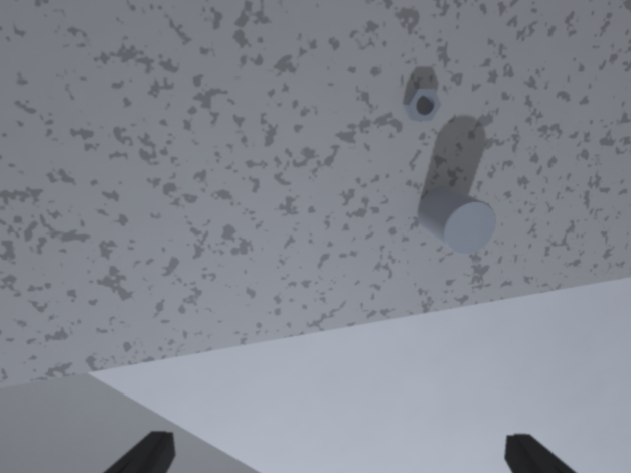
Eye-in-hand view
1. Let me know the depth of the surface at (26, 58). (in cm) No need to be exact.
approx. 15 centimetres
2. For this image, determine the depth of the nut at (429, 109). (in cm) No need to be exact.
approx. 18 centimetres
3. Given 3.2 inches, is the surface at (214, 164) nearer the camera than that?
no
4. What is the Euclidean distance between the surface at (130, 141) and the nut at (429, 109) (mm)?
approx. 124 millimetres
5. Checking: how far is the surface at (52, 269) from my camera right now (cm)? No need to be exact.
approx. 17 centimetres
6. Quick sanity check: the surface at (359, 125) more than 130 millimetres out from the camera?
yes
